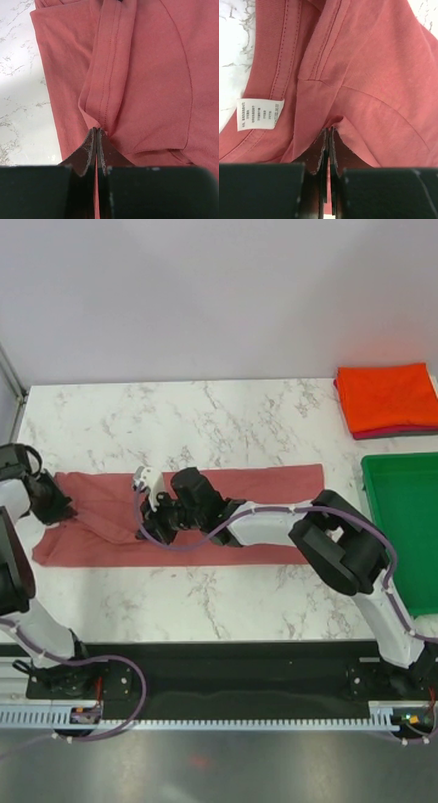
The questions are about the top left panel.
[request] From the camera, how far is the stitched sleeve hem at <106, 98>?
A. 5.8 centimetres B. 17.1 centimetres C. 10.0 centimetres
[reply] B. 17.1 centimetres
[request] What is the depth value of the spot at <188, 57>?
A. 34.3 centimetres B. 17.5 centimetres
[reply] B. 17.5 centimetres
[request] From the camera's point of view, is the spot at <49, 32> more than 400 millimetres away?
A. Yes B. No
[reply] B. No
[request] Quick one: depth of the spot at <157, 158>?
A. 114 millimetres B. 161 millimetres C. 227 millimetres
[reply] B. 161 millimetres
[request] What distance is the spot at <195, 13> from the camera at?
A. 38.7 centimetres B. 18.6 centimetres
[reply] B. 18.6 centimetres
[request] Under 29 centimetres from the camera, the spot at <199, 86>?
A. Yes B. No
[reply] A. Yes
